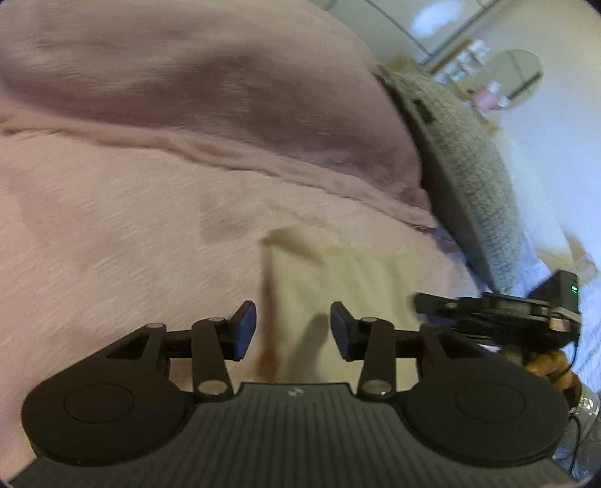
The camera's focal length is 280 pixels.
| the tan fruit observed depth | not in view |
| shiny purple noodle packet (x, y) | shiny purple noodle packet not visible |
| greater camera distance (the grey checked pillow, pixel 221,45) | the grey checked pillow |
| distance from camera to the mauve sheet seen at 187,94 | 17 centimeters |
